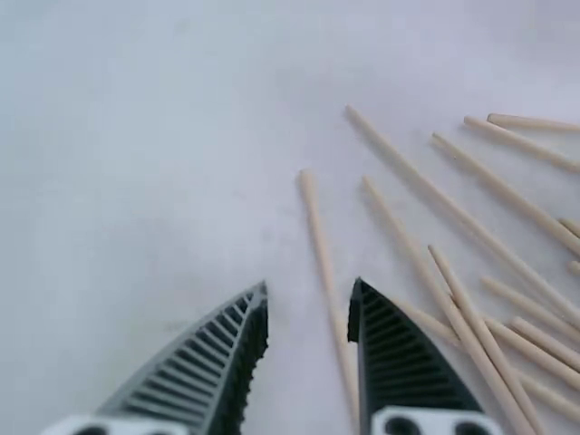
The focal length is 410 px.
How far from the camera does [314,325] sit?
0.174 metres

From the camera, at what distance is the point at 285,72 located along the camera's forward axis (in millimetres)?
226

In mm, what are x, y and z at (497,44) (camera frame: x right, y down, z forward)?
(109, -85, 209)

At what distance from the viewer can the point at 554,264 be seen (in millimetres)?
166

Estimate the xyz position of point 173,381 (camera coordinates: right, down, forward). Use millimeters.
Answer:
(-23, 37, 90)

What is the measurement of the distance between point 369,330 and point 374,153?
103 mm

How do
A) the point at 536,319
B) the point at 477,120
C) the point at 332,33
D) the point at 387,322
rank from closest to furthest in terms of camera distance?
the point at 387,322, the point at 536,319, the point at 477,120, the point at 332,33

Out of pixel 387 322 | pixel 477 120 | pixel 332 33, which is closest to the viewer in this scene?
pixel 387 322

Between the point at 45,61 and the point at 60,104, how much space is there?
0.040 metres

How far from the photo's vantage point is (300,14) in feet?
0.787

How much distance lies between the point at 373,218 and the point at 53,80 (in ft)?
0.695

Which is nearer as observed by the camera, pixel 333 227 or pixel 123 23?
pixel 333 227

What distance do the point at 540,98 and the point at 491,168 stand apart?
44 millimetres

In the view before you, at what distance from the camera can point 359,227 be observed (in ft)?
0.609

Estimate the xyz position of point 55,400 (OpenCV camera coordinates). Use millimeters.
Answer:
(-100, 82, 182)

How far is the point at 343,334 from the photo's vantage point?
6.68 inches

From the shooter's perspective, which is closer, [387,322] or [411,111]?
[387,322]

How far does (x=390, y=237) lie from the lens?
0.595ft

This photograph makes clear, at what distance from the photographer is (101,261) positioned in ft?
0.662

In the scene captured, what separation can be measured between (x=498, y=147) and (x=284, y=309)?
122 mm

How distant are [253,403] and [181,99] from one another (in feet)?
0.527

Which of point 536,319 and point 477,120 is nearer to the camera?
point 536,319

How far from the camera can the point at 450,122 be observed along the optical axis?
0.198 metres
